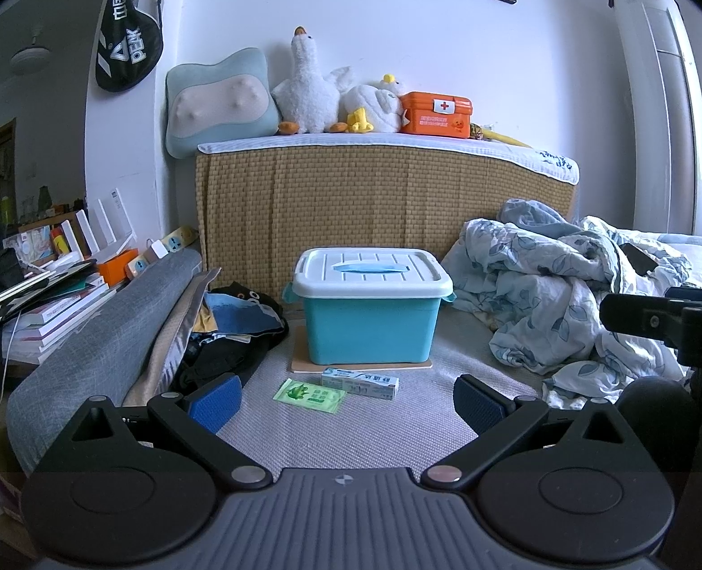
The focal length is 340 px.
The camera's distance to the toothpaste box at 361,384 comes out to 495 mm.
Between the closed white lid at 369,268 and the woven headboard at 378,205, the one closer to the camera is the closed white lid.
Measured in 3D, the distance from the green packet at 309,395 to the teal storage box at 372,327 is 149 mm.
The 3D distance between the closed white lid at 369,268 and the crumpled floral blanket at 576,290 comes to 376 mm.
